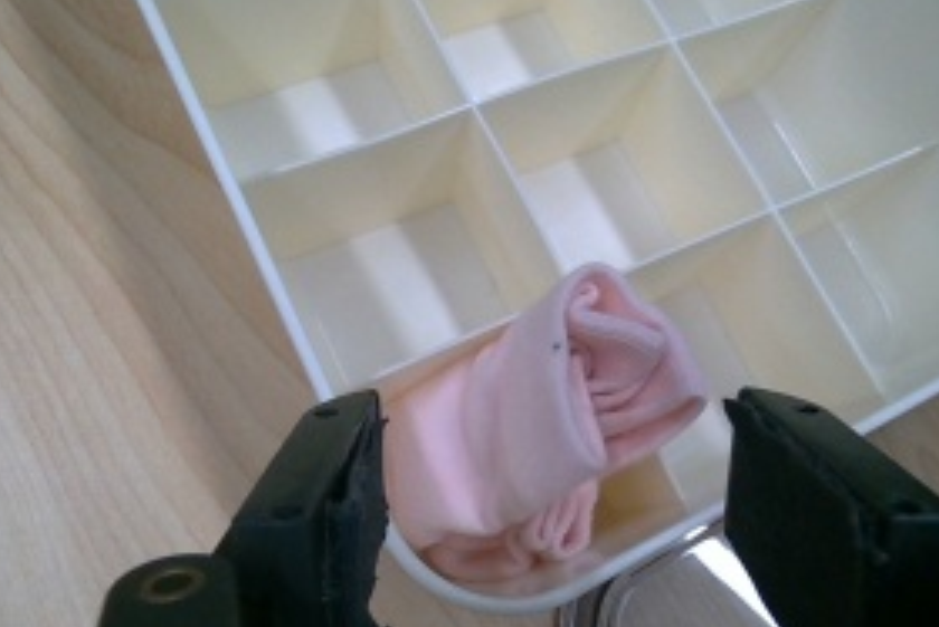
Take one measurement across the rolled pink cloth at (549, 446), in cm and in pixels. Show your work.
True size ≈ 4.6 cm
Edge pixels: (481, 349), (593, 508)
Size in the image = √((593 - 481)² + (508 - 349)²) = 194 px
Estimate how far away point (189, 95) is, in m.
0.147
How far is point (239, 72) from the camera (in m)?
0.220
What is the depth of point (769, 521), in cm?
9.1
